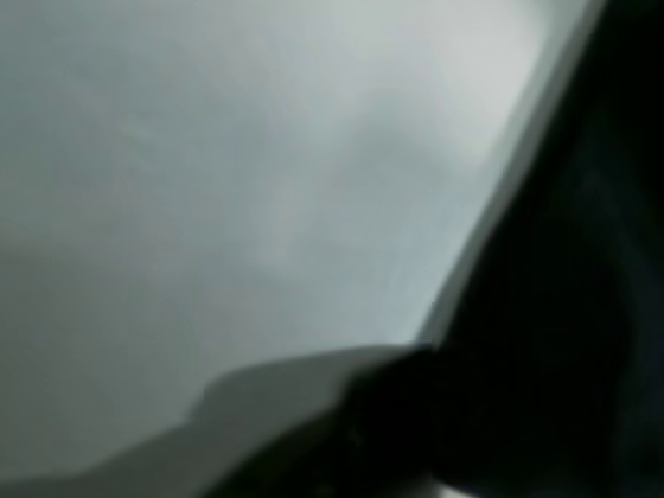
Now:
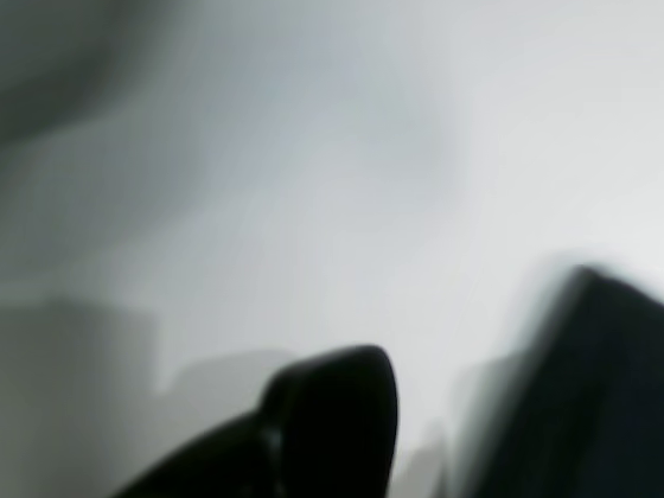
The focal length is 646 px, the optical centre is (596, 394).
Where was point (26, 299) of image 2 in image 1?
out of view
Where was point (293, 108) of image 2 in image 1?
out of view
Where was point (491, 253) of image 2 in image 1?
out of view
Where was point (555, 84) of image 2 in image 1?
out of view
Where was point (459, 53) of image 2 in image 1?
out of view
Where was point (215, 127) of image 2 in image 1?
out of view
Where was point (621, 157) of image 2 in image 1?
out of view
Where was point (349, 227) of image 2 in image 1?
out of view
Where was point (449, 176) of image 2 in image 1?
out of view
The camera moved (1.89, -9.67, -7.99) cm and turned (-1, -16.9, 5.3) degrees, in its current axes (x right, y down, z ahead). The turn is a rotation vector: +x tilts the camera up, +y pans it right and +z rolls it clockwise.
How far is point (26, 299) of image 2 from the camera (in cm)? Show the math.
In image 1: out of view, so can't triangulate
Depth ≈ 16.4 cm
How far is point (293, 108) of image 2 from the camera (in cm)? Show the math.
In image 1: out of view, so can't triangulate
Depth ≈ 17.1 cm
